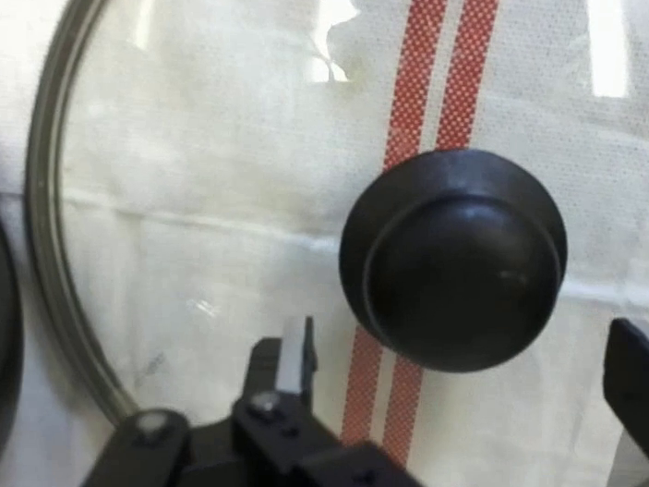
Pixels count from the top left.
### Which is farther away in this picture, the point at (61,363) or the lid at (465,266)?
the point at (61,363)

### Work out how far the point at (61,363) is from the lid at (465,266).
14.8 cm

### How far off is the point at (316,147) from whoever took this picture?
20.8 cm

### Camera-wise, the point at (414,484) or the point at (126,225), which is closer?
the point at (414,484)

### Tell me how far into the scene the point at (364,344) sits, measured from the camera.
22.3 cm

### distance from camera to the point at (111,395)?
22.8 cm

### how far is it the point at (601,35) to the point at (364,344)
11.7 cm

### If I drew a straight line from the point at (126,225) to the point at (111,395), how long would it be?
5.9 cm

